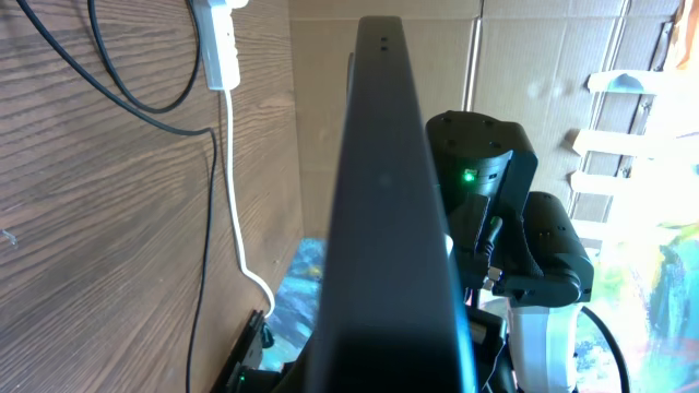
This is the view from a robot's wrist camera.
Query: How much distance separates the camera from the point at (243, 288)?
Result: The depth is 63.1 cm.
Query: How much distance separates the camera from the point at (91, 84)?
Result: The depth is 29.5 cm.
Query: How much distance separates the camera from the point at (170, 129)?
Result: The depth is 40.0 cm.
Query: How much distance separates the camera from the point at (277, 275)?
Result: The depth is 82.7 cm.
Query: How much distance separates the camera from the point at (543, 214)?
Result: The depth is 27.2 cm.
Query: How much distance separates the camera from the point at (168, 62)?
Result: The depth is 39.7 cm.
